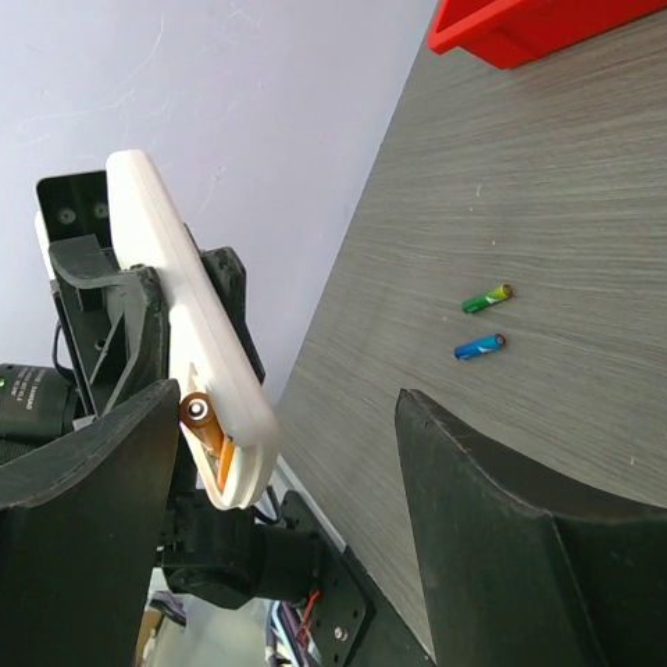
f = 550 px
Operator: How much approach distance remains between the fingertips and the battery at (491, 343) (m)? Return JSON.
Robot: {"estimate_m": 0.161}
Operator: I need to center on the battery at (491, 343). Shift left or right? Return JSON.
Robot: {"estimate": "right"}
